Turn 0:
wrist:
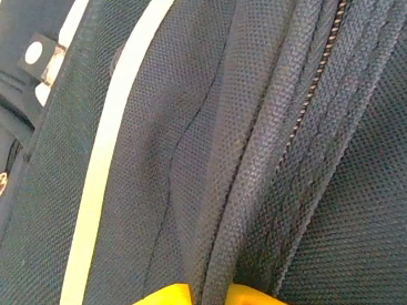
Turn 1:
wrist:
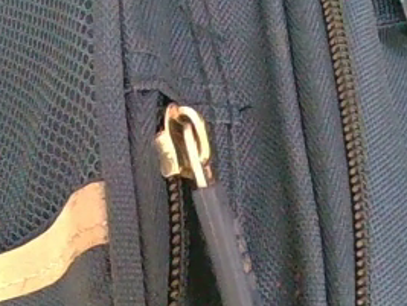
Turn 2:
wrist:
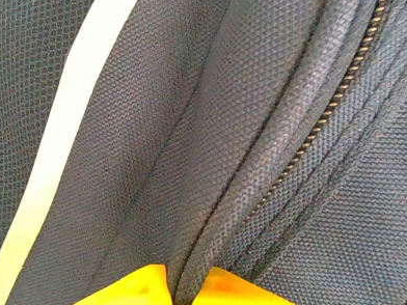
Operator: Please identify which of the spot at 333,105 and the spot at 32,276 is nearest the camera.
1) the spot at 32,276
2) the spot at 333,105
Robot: 2
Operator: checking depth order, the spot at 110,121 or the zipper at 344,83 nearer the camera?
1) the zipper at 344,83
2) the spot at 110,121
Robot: 1
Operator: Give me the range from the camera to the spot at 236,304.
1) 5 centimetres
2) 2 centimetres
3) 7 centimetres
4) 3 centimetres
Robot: 3
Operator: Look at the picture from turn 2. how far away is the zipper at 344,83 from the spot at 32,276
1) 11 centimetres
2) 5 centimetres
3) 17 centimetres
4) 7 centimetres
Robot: 1
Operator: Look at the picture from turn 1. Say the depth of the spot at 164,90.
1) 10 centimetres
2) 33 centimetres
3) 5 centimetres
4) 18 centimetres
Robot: 1
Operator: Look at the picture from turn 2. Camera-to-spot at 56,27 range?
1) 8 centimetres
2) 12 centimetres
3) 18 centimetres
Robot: 2
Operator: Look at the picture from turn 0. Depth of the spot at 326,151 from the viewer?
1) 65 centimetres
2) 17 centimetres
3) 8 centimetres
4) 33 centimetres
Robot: 3
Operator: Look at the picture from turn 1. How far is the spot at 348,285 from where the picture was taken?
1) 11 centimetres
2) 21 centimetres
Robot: 1
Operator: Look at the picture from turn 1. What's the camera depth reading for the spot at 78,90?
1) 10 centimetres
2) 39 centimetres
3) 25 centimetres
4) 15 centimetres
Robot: 1
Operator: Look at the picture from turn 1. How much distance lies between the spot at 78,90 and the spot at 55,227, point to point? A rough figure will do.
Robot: 2 centimetres
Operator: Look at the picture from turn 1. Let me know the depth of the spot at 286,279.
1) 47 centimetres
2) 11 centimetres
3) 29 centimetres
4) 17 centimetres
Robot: 2
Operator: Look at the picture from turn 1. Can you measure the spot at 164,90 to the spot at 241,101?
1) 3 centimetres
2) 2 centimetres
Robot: 2
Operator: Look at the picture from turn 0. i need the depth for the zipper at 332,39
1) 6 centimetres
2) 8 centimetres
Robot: 2
